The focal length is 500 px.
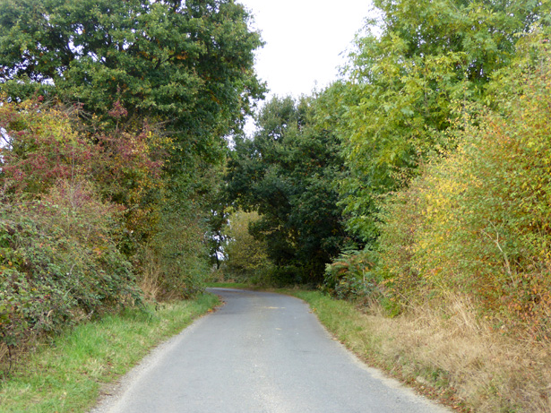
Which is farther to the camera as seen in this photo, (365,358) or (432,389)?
(365,358)

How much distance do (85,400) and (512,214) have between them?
6.01 meters

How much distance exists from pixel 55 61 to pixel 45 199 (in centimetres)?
851

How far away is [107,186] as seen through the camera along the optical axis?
1441cm

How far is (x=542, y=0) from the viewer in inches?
524

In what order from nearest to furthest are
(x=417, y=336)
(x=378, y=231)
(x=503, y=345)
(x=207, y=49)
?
(x=503, y=345), (x=417, y=336), (x=378, y=231), (x=207, y=49)

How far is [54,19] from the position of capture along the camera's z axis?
52.2 feet

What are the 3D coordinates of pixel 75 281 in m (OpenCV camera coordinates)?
(-3.77, 1.42, 9.37)

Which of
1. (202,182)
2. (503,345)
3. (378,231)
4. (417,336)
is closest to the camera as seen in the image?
(503,345)

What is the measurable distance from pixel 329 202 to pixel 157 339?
65.7 feet

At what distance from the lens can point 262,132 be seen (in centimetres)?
3865

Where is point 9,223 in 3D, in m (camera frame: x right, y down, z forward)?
(-4.18, 0.27, 7.79)

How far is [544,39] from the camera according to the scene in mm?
10987

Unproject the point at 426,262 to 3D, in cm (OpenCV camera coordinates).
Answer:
(281, 104, 932)

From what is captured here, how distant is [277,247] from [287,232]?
1.44m

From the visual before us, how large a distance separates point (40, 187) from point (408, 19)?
1125cm

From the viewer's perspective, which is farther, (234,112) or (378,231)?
(234,112)

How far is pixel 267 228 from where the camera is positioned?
128 ft

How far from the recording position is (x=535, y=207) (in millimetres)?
6302

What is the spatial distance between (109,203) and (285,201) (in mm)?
22953

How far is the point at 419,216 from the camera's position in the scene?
10950 mm

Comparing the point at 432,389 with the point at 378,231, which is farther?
the point at 378,231

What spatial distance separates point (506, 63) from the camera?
13.9 meters
